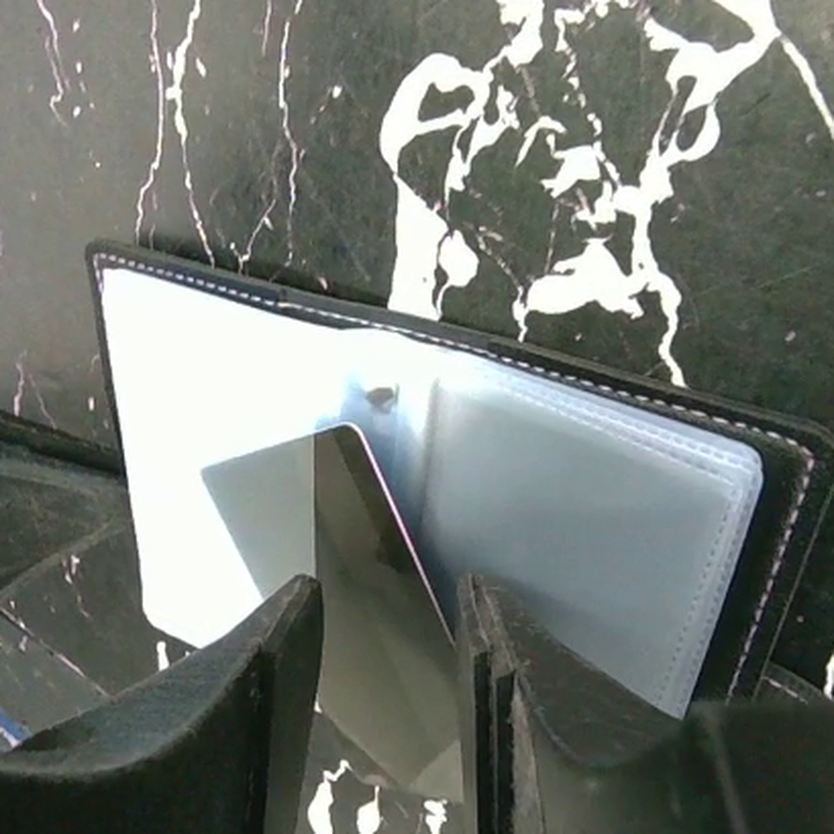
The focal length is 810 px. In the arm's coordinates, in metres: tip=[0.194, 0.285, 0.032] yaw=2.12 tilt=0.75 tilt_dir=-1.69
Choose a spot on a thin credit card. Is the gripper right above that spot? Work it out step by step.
Thin credit card: at (304, 508)
Where the gripper would land: (416, 567)
Offset right in the picture ≈ -0.027 m
Offset up in the picture ≈ 0.005 m
Picture right, in the arm's axes = (cos(yaw), sin(yaw)) = (cos(2.12), sin(2.12)) = (-0.522, 0.853)
Picture up, in the arm's axes = (-sin(yaw), cos(yaw)) = (-0.853, -0.522)
Move = offset right × picture right + offset up × picture up = -0.027 × (-0.522, 0.853) + 0.005 × (-0.853, -0.522) = (0.010, -0.026) m
Goal = tip + move = (0.194, 0.285) + (0.010, -0.026) = (0.204, 0.259) m
Distance to move = √(0.010² + (-0.026)²) = 0.028 m
Lined up (within 0.02 m)? 0.028 ≥ 0.02, so no
